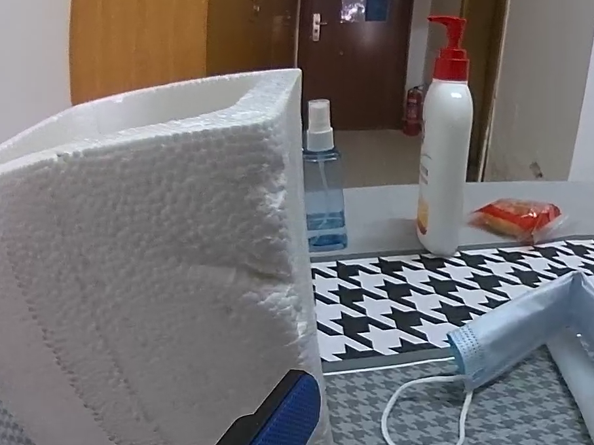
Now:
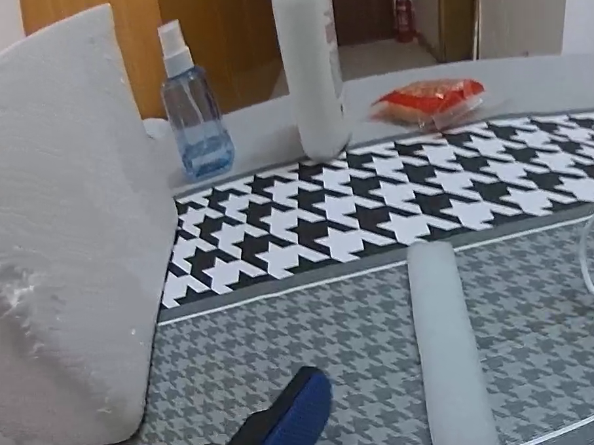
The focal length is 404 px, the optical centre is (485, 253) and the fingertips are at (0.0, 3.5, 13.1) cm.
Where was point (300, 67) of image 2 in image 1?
[446, 175]
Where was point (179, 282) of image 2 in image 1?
[334, 340]
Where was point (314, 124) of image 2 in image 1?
[444, 225]
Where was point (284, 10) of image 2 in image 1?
[441, 123]
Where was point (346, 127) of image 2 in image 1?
[462, 231]
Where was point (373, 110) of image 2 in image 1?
[470, 217]
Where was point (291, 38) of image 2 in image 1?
[444, 149]
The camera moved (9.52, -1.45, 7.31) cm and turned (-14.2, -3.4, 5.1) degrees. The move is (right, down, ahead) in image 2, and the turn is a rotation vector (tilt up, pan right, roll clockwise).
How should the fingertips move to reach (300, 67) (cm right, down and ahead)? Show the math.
Same point in image 1: (446, 175)
Lens distortion: too large to triangulate
Estimated depth: about 21.6 cm
Right of the camera: about -11.6 cm
Down from the camera: about -11.8 cm
Offset = (right, down, depth) - fingertips = (-11.6, -11.8, 21.6) - (0.0, 3.5, 13.1) = (-11.6, -15.3, 8.5) cm
Between the fingers? no
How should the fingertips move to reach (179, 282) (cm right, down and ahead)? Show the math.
Same point in image 1: (334, 340)
Lens distortion: too large to triangulate
Estimated depth: about 18.2 cm
Right of the camera: about -17.5 cm
Down from the camera: about 1.6 cm
Offset = (right, down, depth) - fingertips = (-17.5, 1.6, 18.2) - (0.0, 3.5, 13.1) = (-17.5, -1.9, 5.1) cm
Between the fingers? no
